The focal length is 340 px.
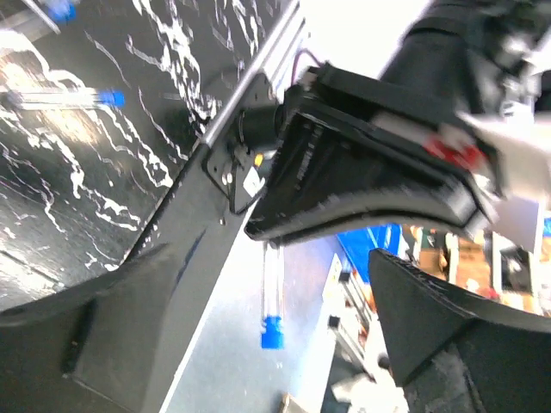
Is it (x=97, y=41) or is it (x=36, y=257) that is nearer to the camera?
(x=36, y=257)

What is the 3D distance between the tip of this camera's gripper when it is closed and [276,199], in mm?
49

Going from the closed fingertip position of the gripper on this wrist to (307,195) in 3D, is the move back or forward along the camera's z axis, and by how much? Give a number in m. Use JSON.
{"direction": "forward", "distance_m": 0.026}

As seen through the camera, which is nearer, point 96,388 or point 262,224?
point 96,388

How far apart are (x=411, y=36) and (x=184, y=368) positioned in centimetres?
37.7

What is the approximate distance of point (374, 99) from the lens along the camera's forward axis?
0.14 m

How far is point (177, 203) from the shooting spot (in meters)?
0.36

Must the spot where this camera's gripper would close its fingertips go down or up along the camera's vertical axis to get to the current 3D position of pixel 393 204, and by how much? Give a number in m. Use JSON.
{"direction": "up", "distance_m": 0.022}

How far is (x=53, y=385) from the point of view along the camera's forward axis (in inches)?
2.67

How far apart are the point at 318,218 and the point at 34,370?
135 mm

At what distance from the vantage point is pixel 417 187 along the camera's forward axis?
13.1 centimetres

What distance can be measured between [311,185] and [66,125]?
8.46 inches

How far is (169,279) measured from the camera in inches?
5.51

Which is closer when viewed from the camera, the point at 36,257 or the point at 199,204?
the point at 36,257

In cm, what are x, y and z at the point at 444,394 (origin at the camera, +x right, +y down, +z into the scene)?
(4.2, 4.6, 8.3)

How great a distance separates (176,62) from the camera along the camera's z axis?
0.36 meters

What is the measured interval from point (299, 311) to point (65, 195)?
1.473ft

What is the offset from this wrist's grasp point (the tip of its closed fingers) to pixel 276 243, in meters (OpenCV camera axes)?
(0.002, 0.001, 0.048)

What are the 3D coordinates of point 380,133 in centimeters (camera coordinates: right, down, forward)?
(4.4, -3.2, 14.3)

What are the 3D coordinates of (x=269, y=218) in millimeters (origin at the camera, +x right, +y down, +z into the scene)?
(-4, 5, 192)

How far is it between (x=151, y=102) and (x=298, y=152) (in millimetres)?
216

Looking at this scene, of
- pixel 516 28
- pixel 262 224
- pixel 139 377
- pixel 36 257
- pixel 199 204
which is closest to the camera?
pixel 139 377

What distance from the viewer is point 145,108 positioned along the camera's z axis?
331 millimetres

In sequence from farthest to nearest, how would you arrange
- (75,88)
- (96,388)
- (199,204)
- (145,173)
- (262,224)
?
(199,204) → (145,173) → (75,88) → (262,224) → (96,388)

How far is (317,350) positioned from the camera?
677 mm

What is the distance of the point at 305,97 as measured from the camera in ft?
0.58

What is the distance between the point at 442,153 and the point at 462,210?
0.088 ft
